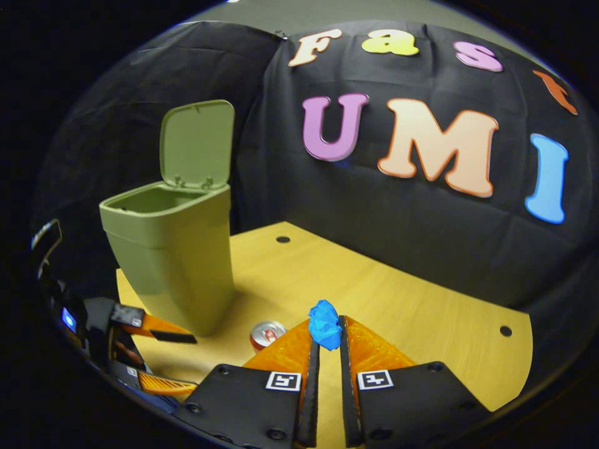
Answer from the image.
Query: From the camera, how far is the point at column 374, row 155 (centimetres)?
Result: 58.7cm
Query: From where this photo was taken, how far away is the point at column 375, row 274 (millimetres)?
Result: 614mm
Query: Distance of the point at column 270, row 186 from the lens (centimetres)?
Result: 107.9cm
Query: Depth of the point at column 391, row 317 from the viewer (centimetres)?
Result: 40.9cm
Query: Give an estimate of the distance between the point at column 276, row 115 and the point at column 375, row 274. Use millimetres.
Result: 978mm
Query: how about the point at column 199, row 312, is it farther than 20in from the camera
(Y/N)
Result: N
